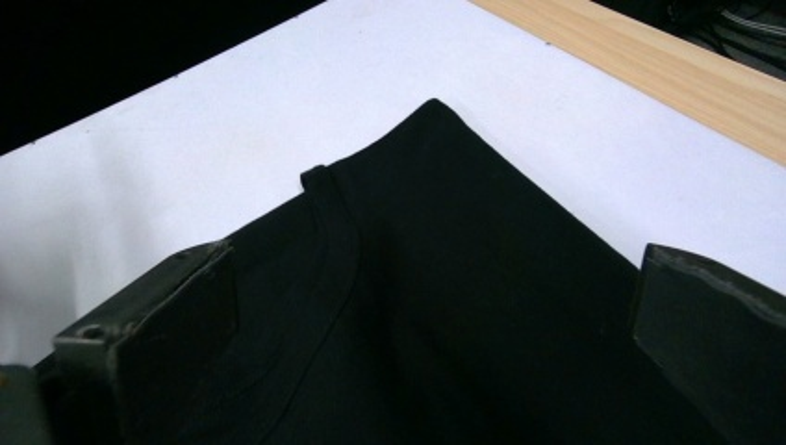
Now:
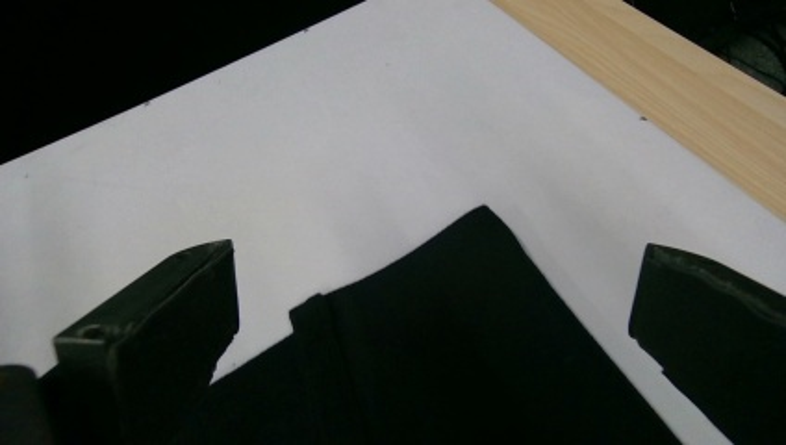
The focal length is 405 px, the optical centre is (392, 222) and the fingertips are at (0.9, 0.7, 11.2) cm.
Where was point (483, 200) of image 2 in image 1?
[434, 96]
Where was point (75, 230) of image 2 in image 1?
[131, 160]
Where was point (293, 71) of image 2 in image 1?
[288, 43]
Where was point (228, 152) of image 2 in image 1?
[244, 99]
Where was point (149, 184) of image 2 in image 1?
[184, 125]
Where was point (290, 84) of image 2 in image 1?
[286, 52]
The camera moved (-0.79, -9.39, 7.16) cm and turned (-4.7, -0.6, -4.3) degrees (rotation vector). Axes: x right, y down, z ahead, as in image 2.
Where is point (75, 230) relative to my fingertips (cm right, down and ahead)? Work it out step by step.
Same point in image 1: (131, 160)
Lens distortion: small
With the camera's turn undone = (131, 160) rotated by (4.7, 0.6, 4.3) degrees = (139, 106)
Shift in y = 106 − 230 = -124 px
Pixels from centre = 106 − 222 = -116 px
Depth = (focal length × move down − pixels from centre × move ahead) ÷ shift = (405 × (-9.39) − (-116) × 7.16) ÷ (-124) = (-3802.95 − (-830.56)) ÷ (-124) = -2972.39 ÷ (-124) = 24.0 cm
Right of the camera ≈ -19.1 cm
Down from the camera ≈ 0.5 cm
From the fingertips = (right, down, depth) − fingertips = (-19.1, 0.5, 24.0) − (0.9, 0.7, 11.2) = (-20.0, -0.2, 12.8) cm
Between the fingers? no
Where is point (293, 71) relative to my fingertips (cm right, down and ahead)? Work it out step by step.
Same point in image 1: (288, 43)
Lens distortion: small
With the camera's turn undone = (288, 43) rotated by (4.7, 0.6, 4.3) degrees = (304, -5)
Shift in y = -5 − 71 = -76 px
Pixels from centre = -5 − 222 = -227 px
Depth = (focal length × move down − pixels from centre × move ahead) ÷ shift = (405 × (-9.39) − (-227) × 7.16) ÷ (-76) = (-3802.95 − (-1625.32)) ÷ (-76) = -2177.63 ÷ (-76) = 28.7 cm
Right of the camera = (x − centre x) × depth ÷ focal length = (293 − 392) × 28.7 ÷ 405 = -7.0 cm
Down from the camera = (y − centre y) × depth ÷ focal length = (71 − 222) × 28.7 ÷ 405 = -10.7 cm
From the fingertips = (right, down, depth) − fingertips = (-7.0, -10.7, 28.7) − (0.9, 0.7, 11.2) = (-7.9, -11.4, 17.5) cm
Between the fingers? no
